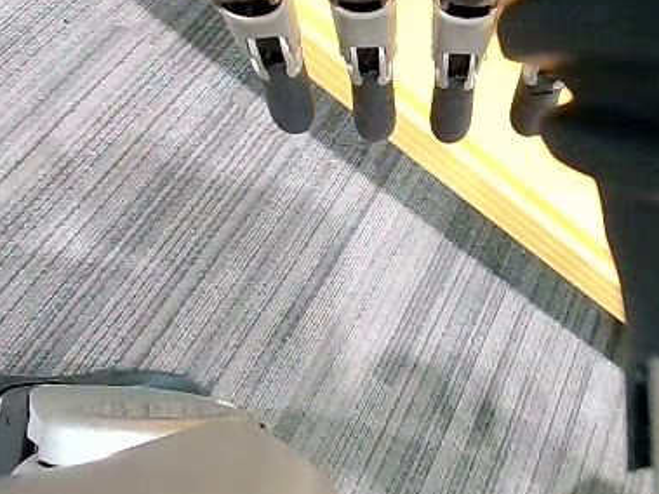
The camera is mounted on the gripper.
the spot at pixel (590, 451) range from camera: 58.0 cm
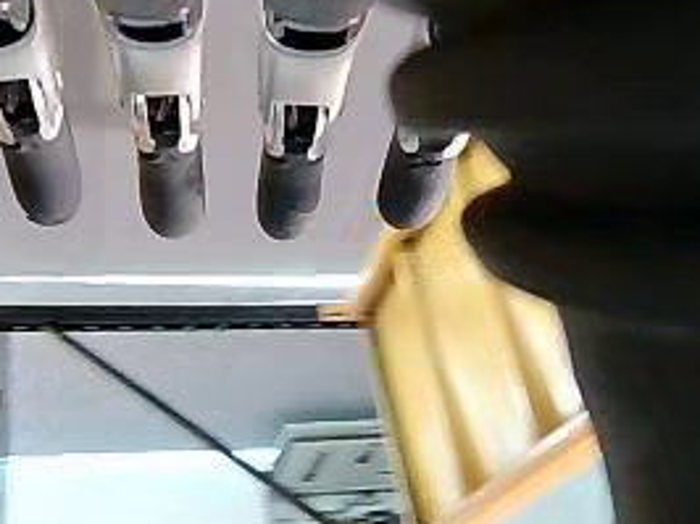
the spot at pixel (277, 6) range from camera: 11.9 cm
